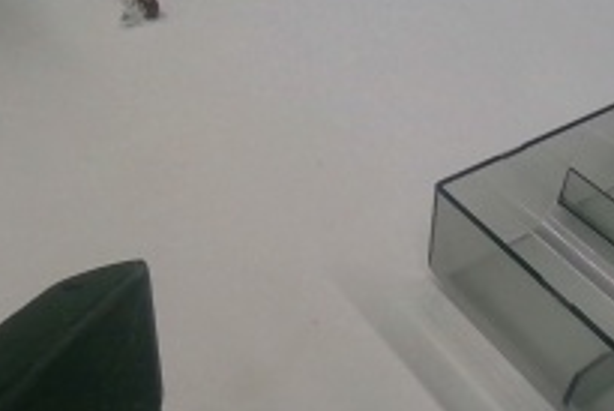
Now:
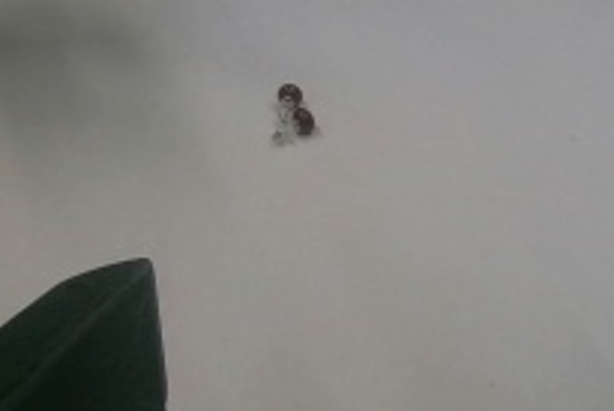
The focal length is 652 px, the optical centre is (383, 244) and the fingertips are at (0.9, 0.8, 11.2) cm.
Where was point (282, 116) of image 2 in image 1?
[127, 3]
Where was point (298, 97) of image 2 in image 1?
out of view
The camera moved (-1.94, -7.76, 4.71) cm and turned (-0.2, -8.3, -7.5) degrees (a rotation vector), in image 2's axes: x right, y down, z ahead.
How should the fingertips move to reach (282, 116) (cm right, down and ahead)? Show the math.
In image 1: (127, 3)
Lens distortion: small
Corrected for the turn = (127, 3) rotated by (0.2, 8.3, 7.5) degrees = (262, -14)
Parallax in y = -14 − 116 = -130 px
Pixels from centre = -14 − 244 = -258 px
Depth = (focal length × move down − pixels from centre × move ahead) / parallax = (652 × (-7.76) − (-258) × 4.71) / (-130) = (-5059.52 − (-1215.18)) / (-130) = -3844.34 / (-130) = 29.6 cm
Right of the camera = (x − centre x) × depth / focal length = (282 − 383) × 29.6 / 652 = -4.6 cm
Down from the camera = (y − centre y) × depth / focal length = (116 − 244) × 29.6 / 652 = -5.8 cm
From the fingertips = (right, down, depth) − fingertips = (-4.6, -5.8, 29.6) − (0.9, 0.8, 11.2) = (-5.5, -6.6, 18.4) cm
Between the fingers? no
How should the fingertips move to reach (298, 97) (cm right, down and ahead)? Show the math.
In image 1: out of view, so can't triangulate
Estimated depth ≈ 29.7 cm
Right of the camera = (x − centre x) × depth / focal length = (298 − 383) × 29.7 / 652 = -3.9 cm
Down from the camera = (y − centre y) × depth / focal length = (97 − 244) × 29.7 / 652 = -6.7 cm
From the fingertips = (right, down, depth) − fingertips = (-3.9, -6.7, 29.7) − (0.9, 0.8, 11.2) = (-4.8, -7.5, 18.5) cm
Between the fingers? no
